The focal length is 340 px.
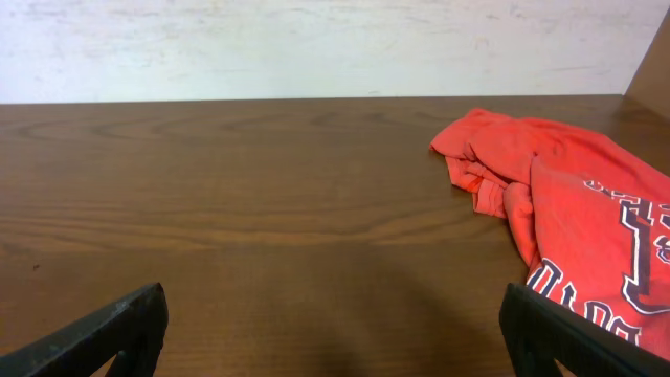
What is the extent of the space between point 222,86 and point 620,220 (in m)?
0.561

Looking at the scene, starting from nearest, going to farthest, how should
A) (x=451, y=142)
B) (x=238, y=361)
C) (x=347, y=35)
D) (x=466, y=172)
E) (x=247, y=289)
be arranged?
(x=238, y=361) → (x=247, y=289) → (x=466, y=172) → (x=451, y=142) → (x=347, y=35)

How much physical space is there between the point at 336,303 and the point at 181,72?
0.480 m

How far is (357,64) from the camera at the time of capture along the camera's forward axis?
1.856 ft

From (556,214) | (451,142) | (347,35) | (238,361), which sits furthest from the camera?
(347,35)

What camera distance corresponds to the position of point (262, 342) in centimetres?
24.5

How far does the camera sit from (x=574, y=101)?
0.586 m

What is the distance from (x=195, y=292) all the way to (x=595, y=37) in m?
0.691

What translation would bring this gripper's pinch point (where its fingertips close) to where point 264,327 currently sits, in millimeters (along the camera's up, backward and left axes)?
(-70, -160, 51)

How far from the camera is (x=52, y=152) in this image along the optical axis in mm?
454

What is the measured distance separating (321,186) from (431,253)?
0.146m

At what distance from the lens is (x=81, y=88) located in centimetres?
57.4

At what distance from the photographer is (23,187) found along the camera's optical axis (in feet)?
1.287

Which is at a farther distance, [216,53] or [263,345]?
[216,53]

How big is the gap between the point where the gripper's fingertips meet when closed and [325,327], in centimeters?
17.4

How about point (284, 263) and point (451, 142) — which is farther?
point (451, 142)

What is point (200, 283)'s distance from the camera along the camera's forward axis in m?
0.286

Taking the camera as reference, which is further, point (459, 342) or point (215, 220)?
point (215, 220)

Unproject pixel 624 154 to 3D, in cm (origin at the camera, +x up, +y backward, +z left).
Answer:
(3.8, -38.8, -33.8)

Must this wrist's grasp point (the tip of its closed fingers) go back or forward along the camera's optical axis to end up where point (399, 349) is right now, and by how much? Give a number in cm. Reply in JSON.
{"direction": "forward", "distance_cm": 14.5}

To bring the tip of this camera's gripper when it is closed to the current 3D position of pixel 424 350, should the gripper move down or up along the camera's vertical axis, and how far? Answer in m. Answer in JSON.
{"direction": "down", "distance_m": 0.081}

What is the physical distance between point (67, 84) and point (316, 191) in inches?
19.72

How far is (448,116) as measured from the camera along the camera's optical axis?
536mm

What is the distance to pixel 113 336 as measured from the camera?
0.235ft

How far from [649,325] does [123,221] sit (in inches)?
17.99

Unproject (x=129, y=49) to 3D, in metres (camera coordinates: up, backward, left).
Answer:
(0.220, -0.539, 0.324)

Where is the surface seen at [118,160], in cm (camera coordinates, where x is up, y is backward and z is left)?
(3.4, -43.7, 27.6)
